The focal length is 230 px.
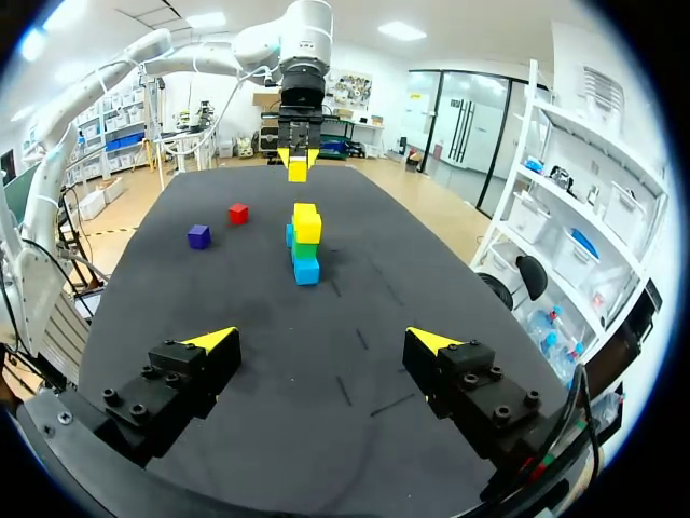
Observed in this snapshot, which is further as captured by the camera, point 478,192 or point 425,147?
point 425,147

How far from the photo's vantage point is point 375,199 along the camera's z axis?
2.021ft

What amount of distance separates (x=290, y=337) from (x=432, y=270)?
276mm

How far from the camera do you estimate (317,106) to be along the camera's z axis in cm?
33.3

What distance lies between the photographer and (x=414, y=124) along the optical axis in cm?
400.8

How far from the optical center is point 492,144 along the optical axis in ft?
8.37

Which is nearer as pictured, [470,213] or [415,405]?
[415,405]

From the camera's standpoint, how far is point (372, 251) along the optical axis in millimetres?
408

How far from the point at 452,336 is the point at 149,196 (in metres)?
3.30

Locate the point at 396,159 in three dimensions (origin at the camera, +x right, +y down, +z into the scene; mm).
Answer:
(1396, -1985, 4484)

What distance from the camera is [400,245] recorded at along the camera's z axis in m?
0.44

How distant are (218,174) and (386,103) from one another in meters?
4.63

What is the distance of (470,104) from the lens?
8.749 feet

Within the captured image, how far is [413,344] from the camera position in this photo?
0.09 m

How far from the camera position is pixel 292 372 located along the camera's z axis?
0.698ft

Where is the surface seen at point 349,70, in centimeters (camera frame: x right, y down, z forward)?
(36.4, -351.7, 339.7)

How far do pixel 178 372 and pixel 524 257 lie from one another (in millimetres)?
1386

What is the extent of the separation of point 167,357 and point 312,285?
0.882 feet

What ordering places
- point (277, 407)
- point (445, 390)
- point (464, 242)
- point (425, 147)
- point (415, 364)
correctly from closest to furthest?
point (445, 390) → point (415, 364) → point (277, 407) → point (464, 242) → point (425, 147)

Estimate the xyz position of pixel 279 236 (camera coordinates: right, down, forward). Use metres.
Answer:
(-0.094, -0.027, 0.412)

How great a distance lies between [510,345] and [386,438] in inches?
9.64

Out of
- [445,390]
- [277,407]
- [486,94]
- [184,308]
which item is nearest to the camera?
[445,390]

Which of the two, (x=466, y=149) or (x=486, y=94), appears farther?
(x=466, y=149)
